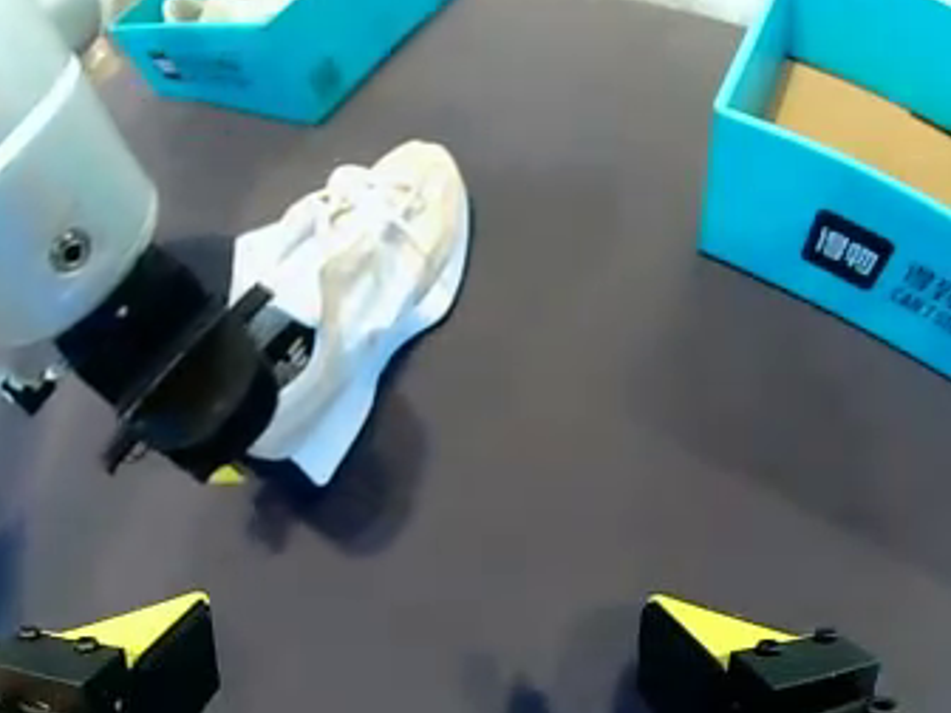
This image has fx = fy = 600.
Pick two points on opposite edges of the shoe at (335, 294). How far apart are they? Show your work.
Real span ≈ 13.5 cm
Edge pixels: (247, 232), (405, 343)
Apparent span = √((405 − 247)² + (343 − 232)²) = 193 px
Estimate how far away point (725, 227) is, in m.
0.369
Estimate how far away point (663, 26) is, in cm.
52.7
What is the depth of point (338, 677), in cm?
36.2
